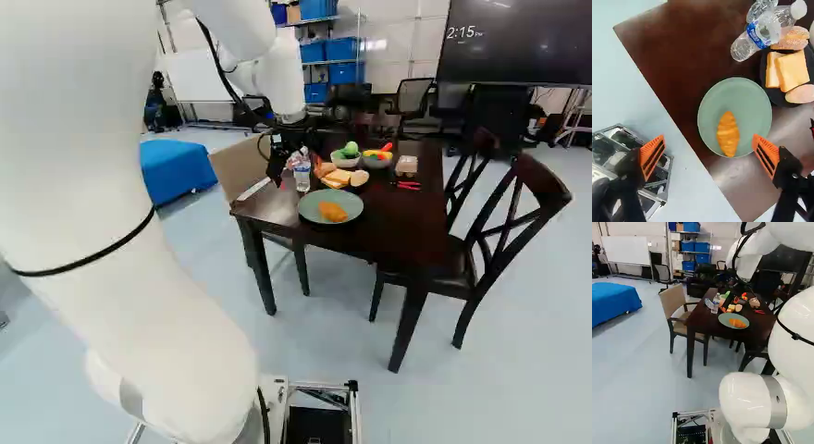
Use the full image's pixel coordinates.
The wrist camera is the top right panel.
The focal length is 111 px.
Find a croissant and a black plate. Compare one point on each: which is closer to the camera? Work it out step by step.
Croissant: at (728, 134), depth ≈ 32.6 cm
Black plate: at (811, 65), depth ≈ 41.2 cm
Depths: 32.6 < 41.2
Closer to the camera: croissant
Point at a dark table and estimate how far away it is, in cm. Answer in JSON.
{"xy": [671, 51], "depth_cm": 31.2}
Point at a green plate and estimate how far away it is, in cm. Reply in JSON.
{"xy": [750, 99], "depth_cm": 37.3}
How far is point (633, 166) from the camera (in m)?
0.109
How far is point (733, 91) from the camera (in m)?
0.356
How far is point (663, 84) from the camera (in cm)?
31.6
